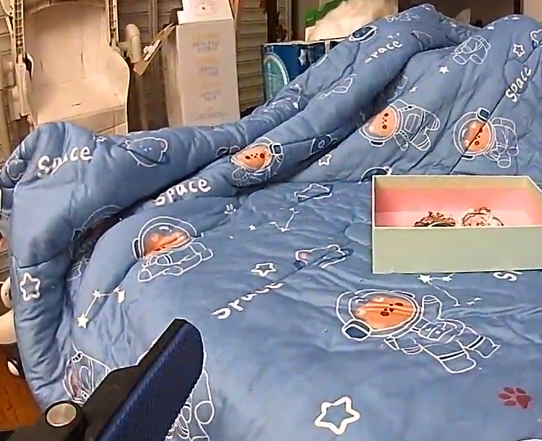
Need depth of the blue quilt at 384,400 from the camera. The depth is 0.258 m.
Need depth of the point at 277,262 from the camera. The depth is 0.438 m.
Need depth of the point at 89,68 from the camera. The depth is 1.431 m.
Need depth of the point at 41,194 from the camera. The depth is 0.459 m.
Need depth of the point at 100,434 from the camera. The depth is 0.074 m.
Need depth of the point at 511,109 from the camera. The depth is 0.598 m.
